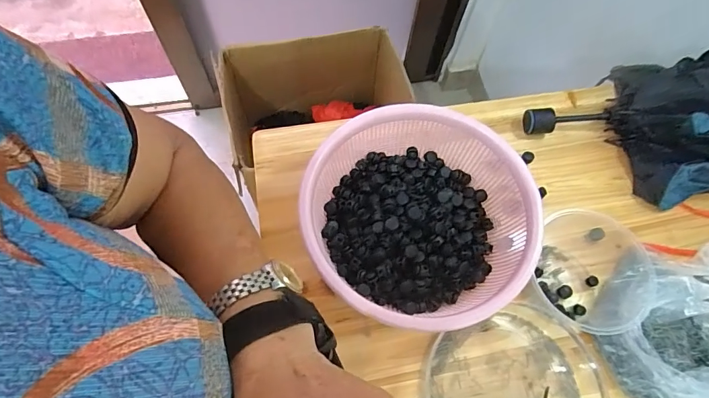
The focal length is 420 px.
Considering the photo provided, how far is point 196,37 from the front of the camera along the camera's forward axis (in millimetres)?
1304

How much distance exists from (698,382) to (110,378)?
0.566m

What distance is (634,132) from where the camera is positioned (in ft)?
2.108

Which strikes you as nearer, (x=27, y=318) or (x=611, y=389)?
(x=27, y=318)

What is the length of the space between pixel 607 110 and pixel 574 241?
0.218m

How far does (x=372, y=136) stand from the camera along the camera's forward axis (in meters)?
0.653

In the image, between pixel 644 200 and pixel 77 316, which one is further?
pixel 644 200

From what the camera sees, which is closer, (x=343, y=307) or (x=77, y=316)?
(x=77, y=316)

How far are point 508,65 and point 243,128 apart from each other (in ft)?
3.160

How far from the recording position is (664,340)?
533 mm

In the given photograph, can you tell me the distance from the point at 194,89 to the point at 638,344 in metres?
1.450

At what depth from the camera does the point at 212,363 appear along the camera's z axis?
0.678 ft

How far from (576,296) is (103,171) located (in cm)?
55.9

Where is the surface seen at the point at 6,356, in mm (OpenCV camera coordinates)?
(-113, 51, 137)

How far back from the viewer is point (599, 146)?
2.175 feet

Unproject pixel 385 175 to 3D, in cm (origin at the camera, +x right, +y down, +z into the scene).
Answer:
(4.3, -3.2, 57.7)

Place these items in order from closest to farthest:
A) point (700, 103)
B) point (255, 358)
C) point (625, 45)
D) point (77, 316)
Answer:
point (77, 316), point (255, 358), point (700, 103), point (625, 45)

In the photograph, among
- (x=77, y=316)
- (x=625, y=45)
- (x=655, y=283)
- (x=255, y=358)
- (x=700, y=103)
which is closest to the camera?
(x=77, y=316)

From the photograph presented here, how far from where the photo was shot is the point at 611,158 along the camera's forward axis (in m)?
0.654

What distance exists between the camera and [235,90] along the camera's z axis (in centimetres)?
136.8

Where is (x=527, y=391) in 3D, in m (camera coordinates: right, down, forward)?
(0.207, 0.232, 0.510)

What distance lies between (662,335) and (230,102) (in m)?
1.273

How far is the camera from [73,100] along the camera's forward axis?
0.210 m
